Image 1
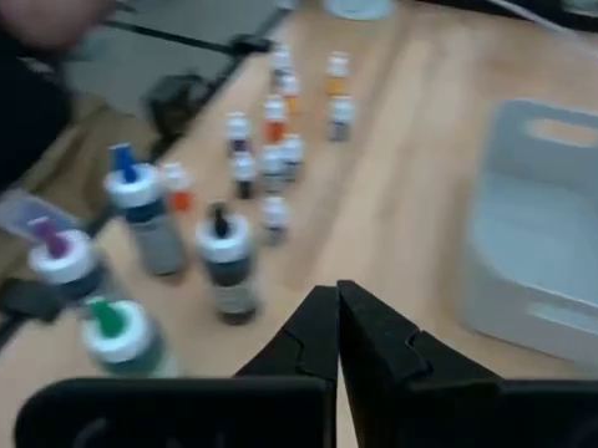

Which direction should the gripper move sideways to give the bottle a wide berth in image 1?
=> right
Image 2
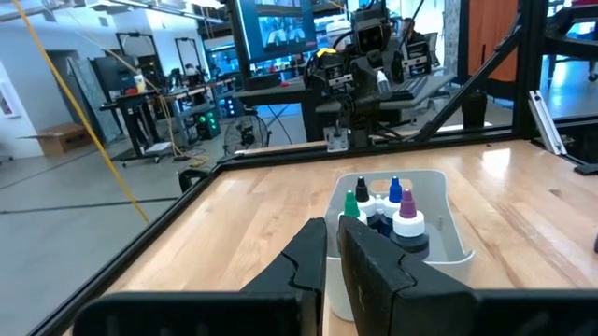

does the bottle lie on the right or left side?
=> right
